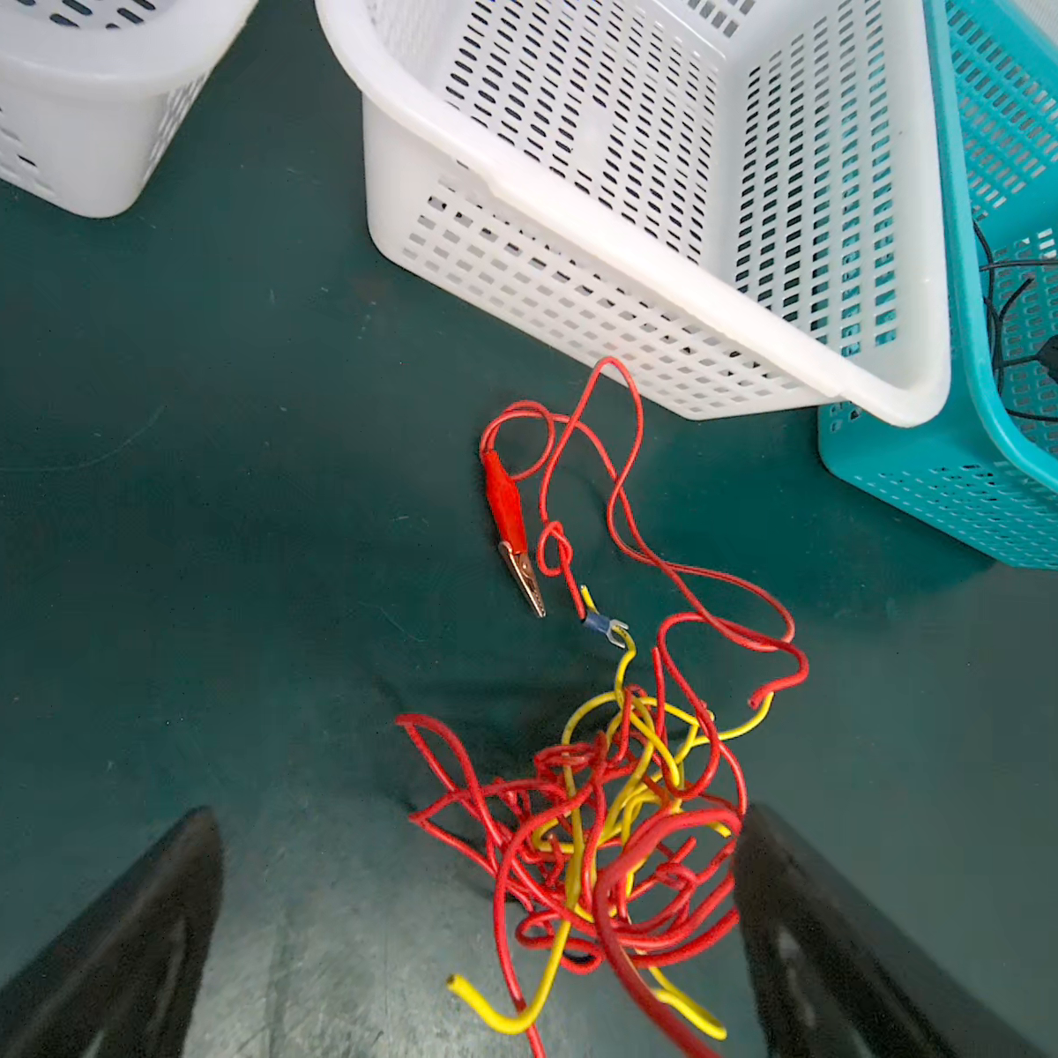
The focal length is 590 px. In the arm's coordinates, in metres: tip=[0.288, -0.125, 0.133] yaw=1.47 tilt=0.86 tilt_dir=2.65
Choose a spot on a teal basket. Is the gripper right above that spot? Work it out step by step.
Teal basket: pixel (981, 487)
Spot straight below the gripper: (319, 781)
Offset right in the picture: about 0.314 m
Offset up in the picture: about 0.121 m
Picture right, in the arm's axes = (cos(yaw), sin(yaw)) = (cos(1.47), sin(1.47)) = (0.101, 0.995)
Picture up, in the arm's axes = (-sin(yaw), cos(yaw)) = (-0.995, 0.101)
Move = offset right * picture right + offset up * picture up = 0.314 * (0.101, 0.995) + 0.121 * (-0.995, 0.101) = (-0.089, 0.325) m
New position = tip + move = (0.288, -0.125) + (-0.089, 0.325) = (0.199, 0.200) m
Distance to move = sqrt((-0.089)^2 + 0.325^2) = 0.337 m
Lined up (within 0.02 m)? 0.337 >= 0.02, so no
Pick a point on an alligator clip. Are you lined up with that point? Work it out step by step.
Alligator clip: pixel (499, 490)
Spot straight below the gripper: (319, 781)
Offset right in the picture: about 0.066 m
Offset up in the picture: about 0.104 m
Picture right, in the arm's axes = (cos(yaw), sin(yaw)) = (cos(1.47), sin(1.47)) = (0.101, 0.995)
Picture up, in the arm's axes = (-sin(yaw), cos(yaw)) = (-0.995, 0.101)
Move = offset right * picture right + offset up * picture up = 0.066 * (0.101, 0.995) + 0.104 * (-0.995, 0.101) = (-0.097, 0.076) m
New position = tip + move = (0.288, -0.125) + (-0.097, 0.076) = (0.191, -0.049) m
Distance to move = sqrt((-0.097)^2 + 0.076^2) = 0.123 m
Lined up (within 0.02 m)? 0.123 >= 0.02, so no
